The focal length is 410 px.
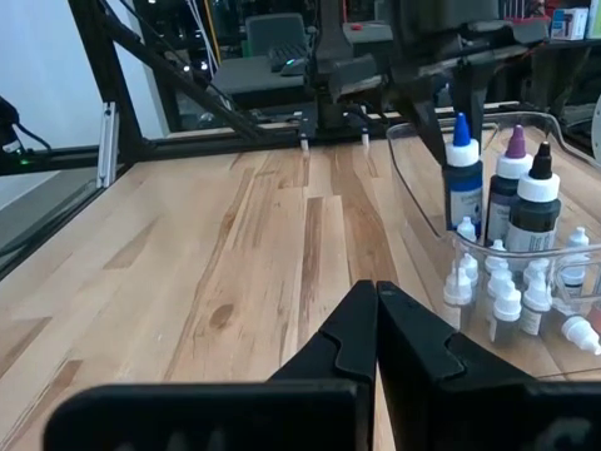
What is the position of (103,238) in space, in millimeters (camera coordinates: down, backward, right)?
(16, -510, -235)

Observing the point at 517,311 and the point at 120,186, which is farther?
the point at 120,186

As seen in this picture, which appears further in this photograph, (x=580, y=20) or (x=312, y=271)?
(x=580, y=20)

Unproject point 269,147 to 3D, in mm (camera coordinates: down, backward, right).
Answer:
(-141, -744, -53)

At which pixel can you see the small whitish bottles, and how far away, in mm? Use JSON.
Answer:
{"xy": [502, 300], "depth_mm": 258}

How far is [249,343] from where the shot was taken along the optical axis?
1.036 feet

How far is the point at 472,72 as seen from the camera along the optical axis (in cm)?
31.7

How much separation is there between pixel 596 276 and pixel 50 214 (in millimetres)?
645

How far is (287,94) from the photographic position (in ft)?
3.420

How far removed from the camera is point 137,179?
69.3 centimetres

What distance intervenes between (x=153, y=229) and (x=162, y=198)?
0.097 m

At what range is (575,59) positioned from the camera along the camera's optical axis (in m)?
2.548

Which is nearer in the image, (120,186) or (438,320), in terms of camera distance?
(438,320)

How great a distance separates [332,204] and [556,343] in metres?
0.301

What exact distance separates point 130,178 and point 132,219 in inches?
6.83

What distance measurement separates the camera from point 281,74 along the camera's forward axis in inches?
45.90

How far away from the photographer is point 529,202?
28.0cm

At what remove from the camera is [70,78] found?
9.173 ft
